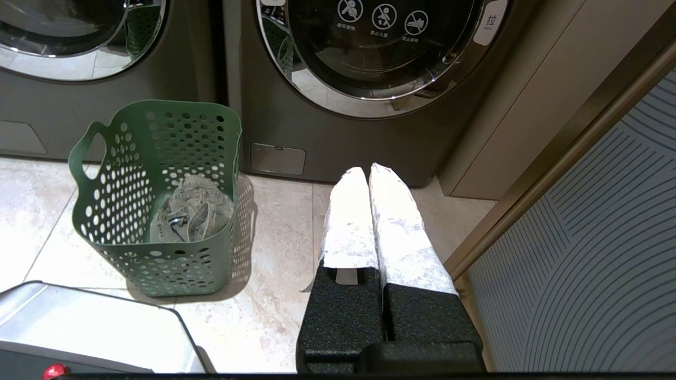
The spot at pixel (166, 361) nearer to the lens than the spot at pixel (16, 124)?
A. Yes B. No
A.
Give me the depth of the spot at pixel (261, 161).
A. 1.86 m B. 5.85 m C. 3.30 m D. 1.05 m
D.
How far is the spot at pixel (251, 364) from me, looking through this camera?
A. 1.20 m B. 0.76 m C. 0.49 m
B.
What's the as-the-crow-flies distance from the spot at pixel (261, 161) to the spot at pixel (251, 364)?
A. 0.32 m B. 0.56 m C. 0.99 m
B.
